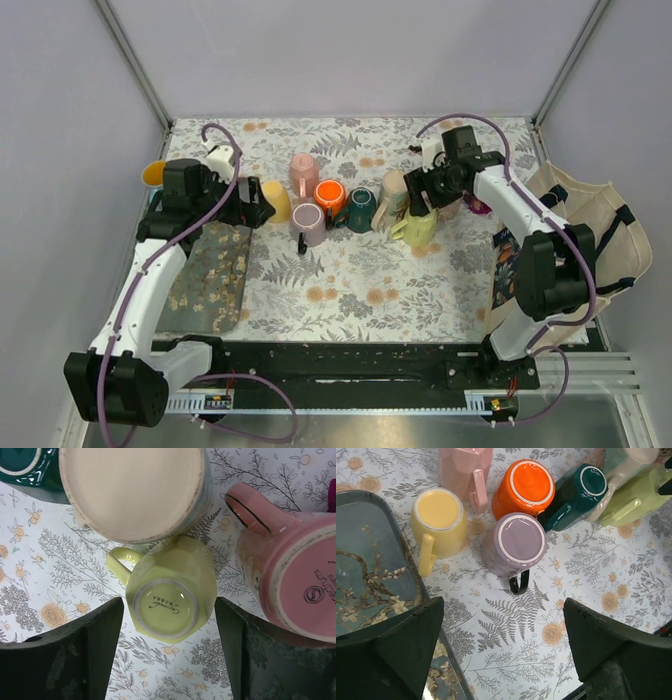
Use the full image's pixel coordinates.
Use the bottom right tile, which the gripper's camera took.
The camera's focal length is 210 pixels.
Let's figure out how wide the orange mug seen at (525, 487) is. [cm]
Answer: 9.1 cm.
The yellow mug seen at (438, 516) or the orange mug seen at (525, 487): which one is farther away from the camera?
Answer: The orange mug.
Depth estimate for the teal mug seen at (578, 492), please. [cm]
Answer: 30.0 cm.
